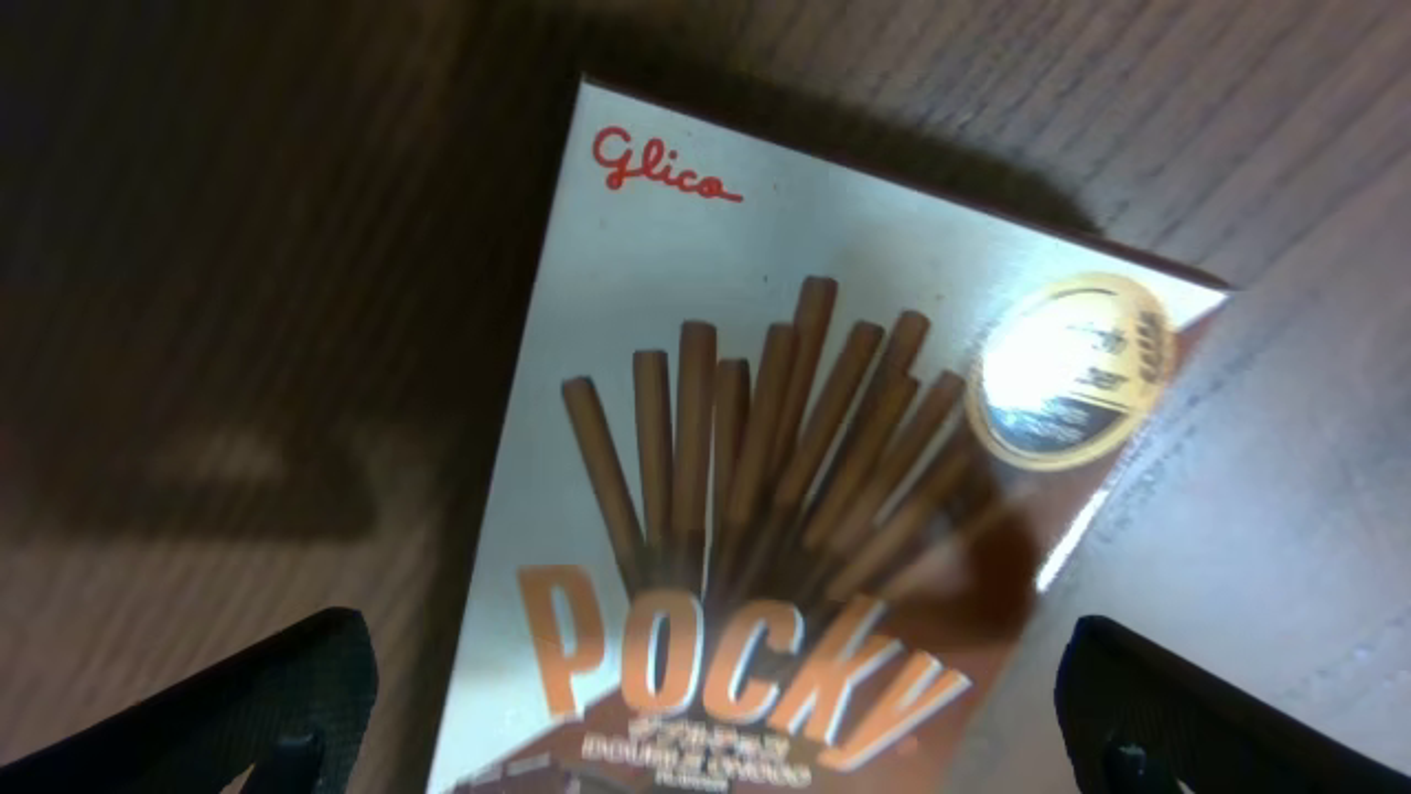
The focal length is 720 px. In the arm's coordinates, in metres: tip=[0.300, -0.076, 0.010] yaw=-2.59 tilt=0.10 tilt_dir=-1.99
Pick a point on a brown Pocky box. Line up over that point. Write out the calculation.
Brown Pocky box: pixel (845, 373)
Spot straight below the gripper: (703, 648)
Error right in the image: about 0.015 m
Error up in the image: about 0.039 m
Image right, in the arm's axes = (cos(yaw), sin(yaw)) = (cos(-2.59), sin(-2.59)) = (-0.852, -0.524)
Image up, in the arm's axes = (-sin(yaw), cos(yaw)) = (0.524, -0.852)
Move = error right * image right + error up * image up = 0.015 * (-0.852, -0.524) + 0.039 * (0.524, -0.852) = (0.008, -0.041) m
Goal = tip + move = (0.300, -0.076) + (0.008, -0.041) = (0.308, -0.117) m
Distance to move = sqrt(0.008^2 + (-0.041)^2) = 0.042 m
Lined up already (within 0.02 m)? 0.042 >= 0.02, so no
